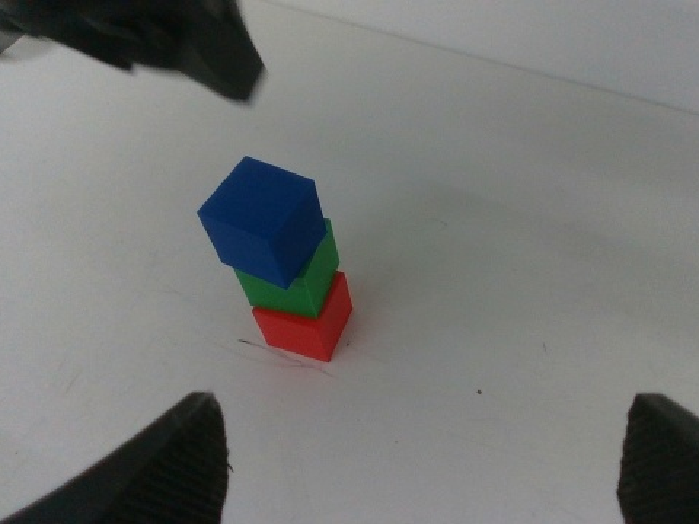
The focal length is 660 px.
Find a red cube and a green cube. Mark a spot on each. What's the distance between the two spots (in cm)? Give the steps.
Red cube: at (305, 335), depth ≈ 45.7 cm
Green cube: at (297, 300), depth ≈ 42.7 cm
Gap in the image plane ≈ 2.6 cm
Depth gap = 45.7 − 42.7 = 3.0 cm
Straight-line distance = √(gap in the image plane² + depth gap²) = √(2.6² + 3.0²) = 4.0 cm
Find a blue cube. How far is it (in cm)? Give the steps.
Pixel: (262, 219)
Edges: (208, 198), (319, 243)
Size in pixels = √((319 − 208)² + (243 − 198)²) = 120 px
Real size ≈ 7.1 cm
Distance from the camera = focal length × real size / size in pixels = 660 × 7.1 / 120 = 39.0 cm
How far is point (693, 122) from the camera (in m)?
0.59
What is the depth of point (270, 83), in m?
0.68
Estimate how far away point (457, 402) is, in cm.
45.5
